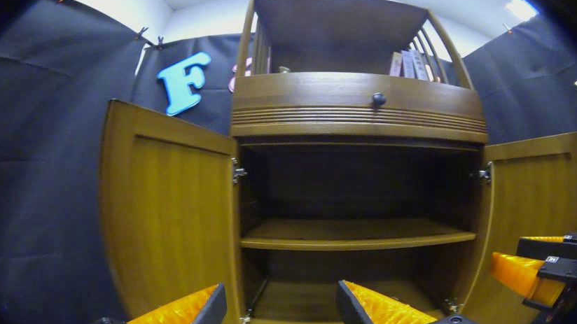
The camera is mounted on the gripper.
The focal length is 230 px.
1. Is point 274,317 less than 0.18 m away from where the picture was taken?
no
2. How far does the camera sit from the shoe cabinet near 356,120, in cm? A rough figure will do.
38 cm
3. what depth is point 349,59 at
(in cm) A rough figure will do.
79 cm
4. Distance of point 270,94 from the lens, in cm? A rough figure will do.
41 cm
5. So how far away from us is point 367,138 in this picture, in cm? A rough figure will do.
38 cm
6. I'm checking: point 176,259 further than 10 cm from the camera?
yes
